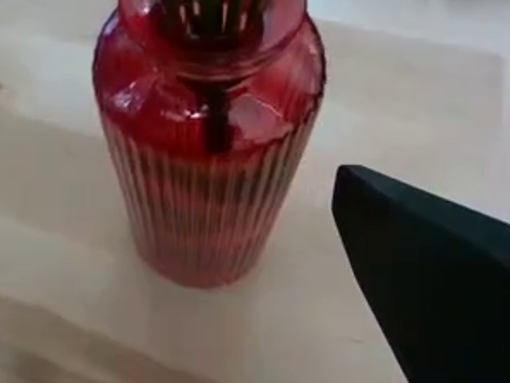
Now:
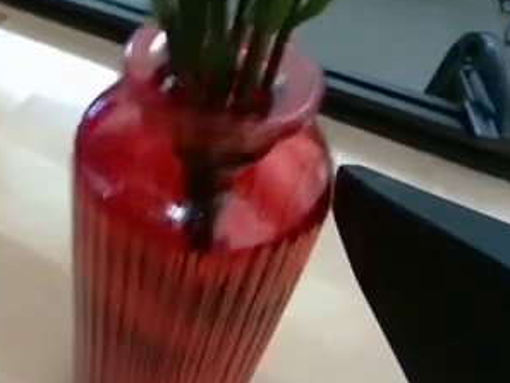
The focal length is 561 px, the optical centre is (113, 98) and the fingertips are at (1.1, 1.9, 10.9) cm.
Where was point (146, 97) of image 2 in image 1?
[146, 42]
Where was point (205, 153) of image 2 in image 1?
[207, 82]
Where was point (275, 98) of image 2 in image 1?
[265, 23]
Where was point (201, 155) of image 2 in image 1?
[204, 84]
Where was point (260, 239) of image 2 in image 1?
[267, 137]
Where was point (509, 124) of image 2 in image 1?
out of view
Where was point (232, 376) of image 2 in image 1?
[262, 222]
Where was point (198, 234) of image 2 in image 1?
[214, 143]
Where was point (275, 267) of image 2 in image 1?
[283, 153]
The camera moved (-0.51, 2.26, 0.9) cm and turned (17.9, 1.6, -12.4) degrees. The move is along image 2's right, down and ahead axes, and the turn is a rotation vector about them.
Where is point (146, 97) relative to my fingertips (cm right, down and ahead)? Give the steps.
Same point in image 1: (146, 42)
Lens distortion: small
Without the rotation = (146, 42) rotated by (-17.9, -1.6, 12.4) degrees = (123, 225)
Shift in y = 225 - 97 = 128 px
Pixels from centre = 225 - 98 = 127 px
Depth = (focal length * move down - pixels from centre * move ahead) / shift = (561 * 2.26 - 127 * 0.9) / 128 = (1267.86 - 114.3) / 128 = 1153.56 / 128 = 9.0 cm
Right of the camera = (x - centre x) * depth / focal length = (146 - 113) * 9.0 / 561 = 0.5 cm
Down from the camera = (y - centre y) * depth / focal length = (97 - 98) * 9.0 / 561 = 0.0 cm
Offset = (right, down, depth) - fingertips = (0.5, 0.0, 9.0) - (1.1, 1.9, 10.9) = (-0.6, -1.9, -1.9) cm
Between the fingers? no
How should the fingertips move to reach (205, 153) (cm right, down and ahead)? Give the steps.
Same point in image 1: (207, 82)
Lens distortion: small
Without the rotation = (207, 82) rotated by (-17.9, -1.6, 12.4) degrees = (177, 280)
Shift in y = 280 - 153 = 127 px
Pixels from centre = 280 - 98 = 182 px
Depth = (focal length * move down - pixels from centre * move ahead) / shift = (561 * 2.26 - 182 * 0.9) / 127 = (1267.86 - 163.8) / 127 = 1104.06 / 127 = 8.7 cm
Right of the camera = (x - centre x) * depth / focal length = (205 - 113) * 8.7 / 561 = 1.4 cm
Down from the camera = (y - centre y) * depth / focal length = (153 - 98) * 8.7 / 561 = 0.9 cm
Offset = (right, down, depth) - fingertips = (1.4, 0.9, 8.7) - (1.1, 1.9, 10.9) = (0.3, -1.0, -2.2) cm
Between the fingers? maybe
